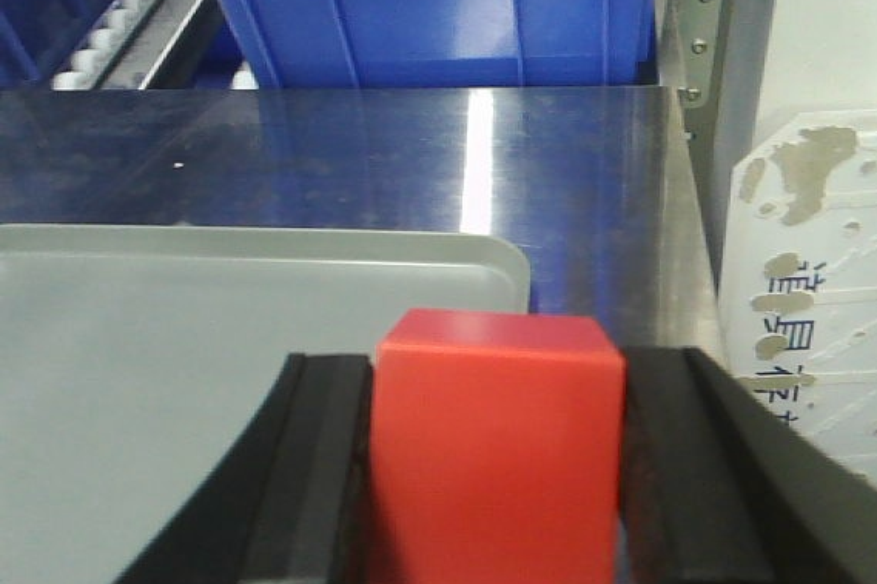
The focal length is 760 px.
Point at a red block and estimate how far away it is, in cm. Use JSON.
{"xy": [493, 444], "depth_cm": 9.9}
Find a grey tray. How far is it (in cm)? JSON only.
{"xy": [233, 332], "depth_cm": 38.9}
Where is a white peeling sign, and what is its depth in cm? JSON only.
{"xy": [856, 285], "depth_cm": 92.9}
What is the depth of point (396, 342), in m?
0.098
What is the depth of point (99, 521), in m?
0.313
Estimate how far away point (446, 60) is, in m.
0.580
